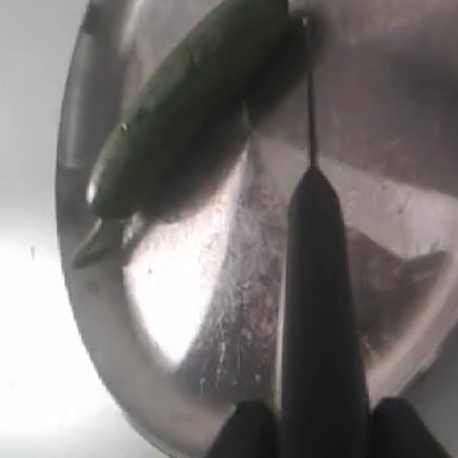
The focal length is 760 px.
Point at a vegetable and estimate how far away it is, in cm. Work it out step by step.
Position in the image: (183, 97)
Opposite edges: (139, 94), (192, 140)
Size in the image = √((192 - 139)² + (140 - 94)²) = 70 px
Real size ≈ 2.8 cm
Depth = focal length · real size / size in the image = 760 · 2.8 / 70 = 30.4 cm
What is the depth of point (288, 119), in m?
0.297
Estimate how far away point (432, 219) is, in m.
0.243
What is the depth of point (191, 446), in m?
0.306
